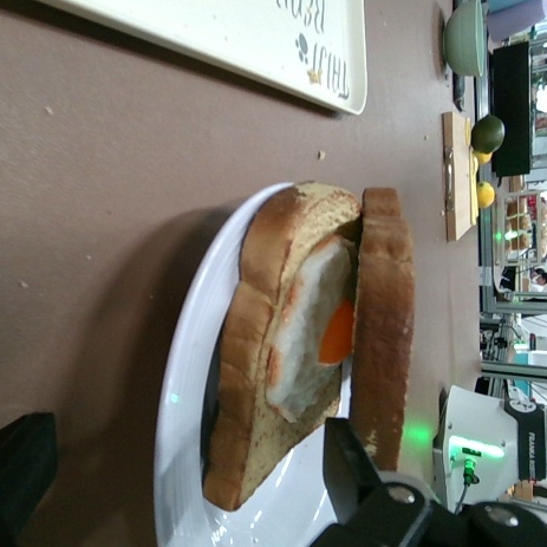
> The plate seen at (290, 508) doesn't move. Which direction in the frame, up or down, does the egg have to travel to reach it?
down
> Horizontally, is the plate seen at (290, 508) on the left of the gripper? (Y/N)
N
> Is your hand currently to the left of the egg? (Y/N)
Y
